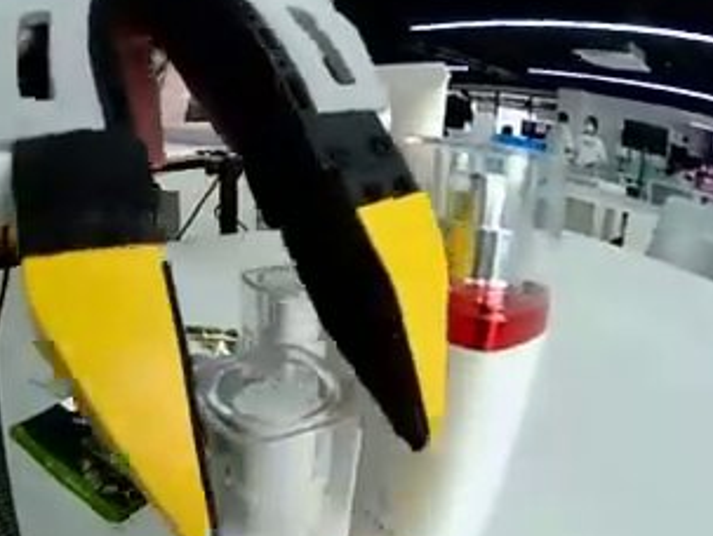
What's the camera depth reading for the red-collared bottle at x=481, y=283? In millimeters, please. 121
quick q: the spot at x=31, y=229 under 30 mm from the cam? no
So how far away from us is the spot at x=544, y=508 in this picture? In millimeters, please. 219
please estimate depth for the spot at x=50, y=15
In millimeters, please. 71
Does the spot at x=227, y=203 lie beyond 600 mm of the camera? yes
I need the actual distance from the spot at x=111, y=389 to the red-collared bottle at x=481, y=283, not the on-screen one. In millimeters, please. 90
